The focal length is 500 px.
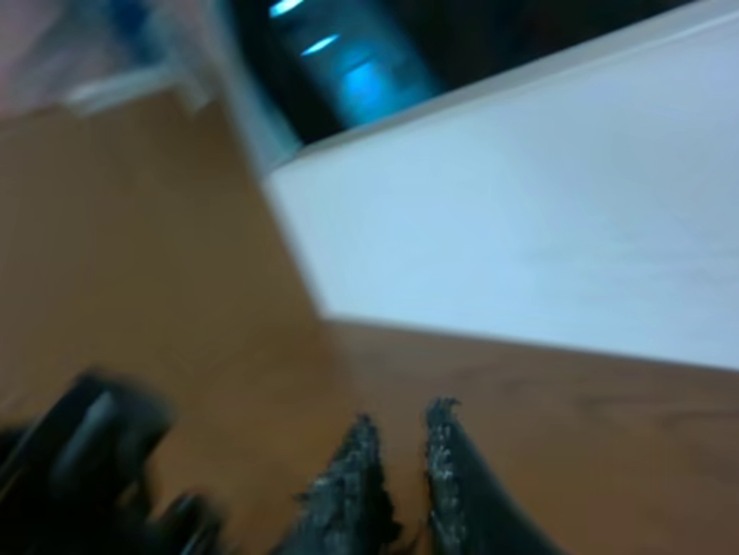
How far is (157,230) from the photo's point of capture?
3.170 ft

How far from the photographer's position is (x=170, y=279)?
98.1cm

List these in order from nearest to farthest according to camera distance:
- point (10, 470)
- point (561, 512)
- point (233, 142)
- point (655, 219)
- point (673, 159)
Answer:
point (10, 470), point (561, 512), point (673, 159), point (655, 219), point (233, 142)

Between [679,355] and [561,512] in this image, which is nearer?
[561,512]

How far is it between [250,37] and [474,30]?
52.5 cm

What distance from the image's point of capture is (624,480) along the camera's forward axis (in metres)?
0.456

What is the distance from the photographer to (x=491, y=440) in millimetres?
576

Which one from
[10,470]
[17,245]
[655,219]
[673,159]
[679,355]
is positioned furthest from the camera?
[17,245]

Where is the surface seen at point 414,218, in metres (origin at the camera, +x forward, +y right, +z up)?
(0.809, 0.074, 0.096)

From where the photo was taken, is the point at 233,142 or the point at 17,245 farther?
the point at 233,142

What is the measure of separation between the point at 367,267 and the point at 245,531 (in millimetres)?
511

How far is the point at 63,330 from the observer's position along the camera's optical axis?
878 mm

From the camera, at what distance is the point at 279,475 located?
0.673m

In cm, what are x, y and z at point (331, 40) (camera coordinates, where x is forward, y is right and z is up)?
(84.4, -6.3, 40.0)

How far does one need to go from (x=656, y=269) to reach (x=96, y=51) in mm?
972

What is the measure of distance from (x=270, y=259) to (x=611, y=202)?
73.8cm

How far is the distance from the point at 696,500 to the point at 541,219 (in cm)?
34.8

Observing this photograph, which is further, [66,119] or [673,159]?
[66,119]

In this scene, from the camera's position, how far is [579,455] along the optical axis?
503 millimetres

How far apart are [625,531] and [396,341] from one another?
542 millimetres

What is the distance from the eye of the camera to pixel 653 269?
551mm

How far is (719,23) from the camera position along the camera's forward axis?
1.366 feet

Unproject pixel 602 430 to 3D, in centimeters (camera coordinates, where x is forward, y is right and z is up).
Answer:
(52.2, 24.9, -16.3)
